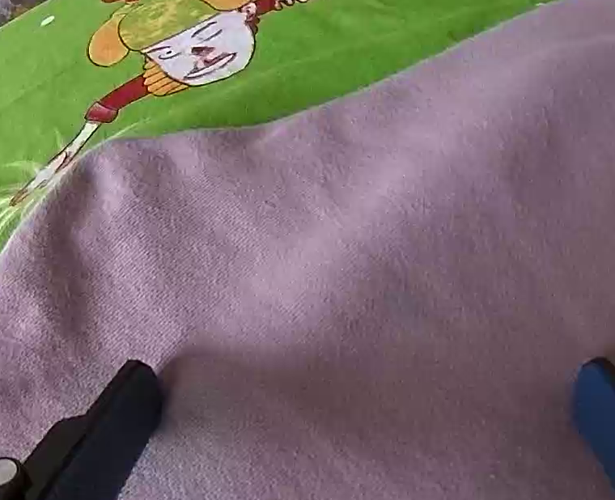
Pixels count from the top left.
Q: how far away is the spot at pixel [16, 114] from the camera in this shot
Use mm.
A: 201
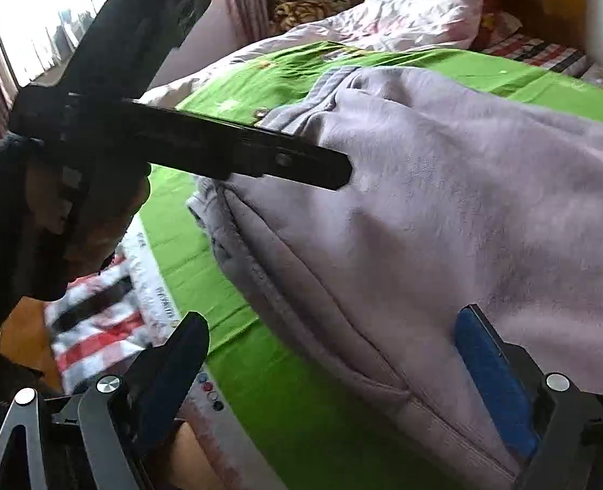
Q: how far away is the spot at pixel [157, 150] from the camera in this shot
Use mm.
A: 119
